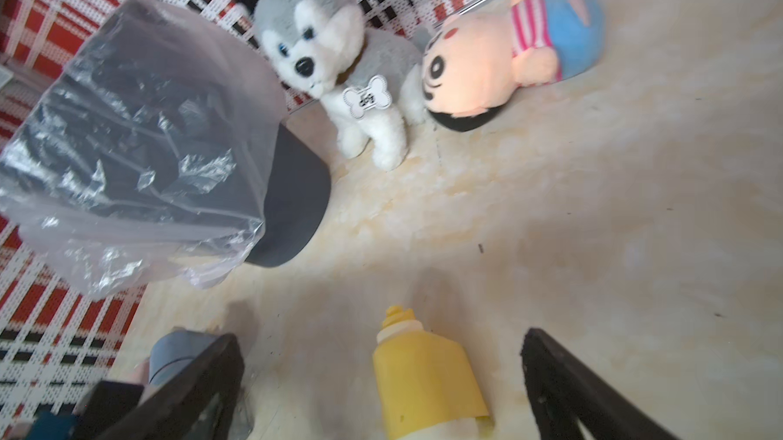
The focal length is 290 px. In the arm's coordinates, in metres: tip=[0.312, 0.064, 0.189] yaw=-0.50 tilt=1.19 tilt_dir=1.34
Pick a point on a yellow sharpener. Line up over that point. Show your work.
Yellow sharpener: at (422, 379)
Going straight down, the gripper lands at: (517, 396)
Error right in the picture ≈ -0.036 m
Error up in the picture ≈ 0.005 m
Picture right, in the arm's axes = (cos(yaw), sin(yaw)) = (cos(-0.50), sin(-0.50)) = (0.878, -0.479)
Picture up, in the arm's axes = (-sin(yaw), cos(yaw)) = (0.479, 0.878)
Move = error right · picture right + error up · picture up = -0.036 · (0.878, -0.479) + 0.005 · (0.479, 0.878) = (-0.029, 0.022) m
Goal = tip + move = (0.312, 0.064) + (-0.029, 0.022) = (0.283, 0.086) m
Distance to move = √((-0.029)² + 0.022²) = 0.036 m
Lined up to begin with (within 0.02 m)? 0.036 ≥ 0.02, so no
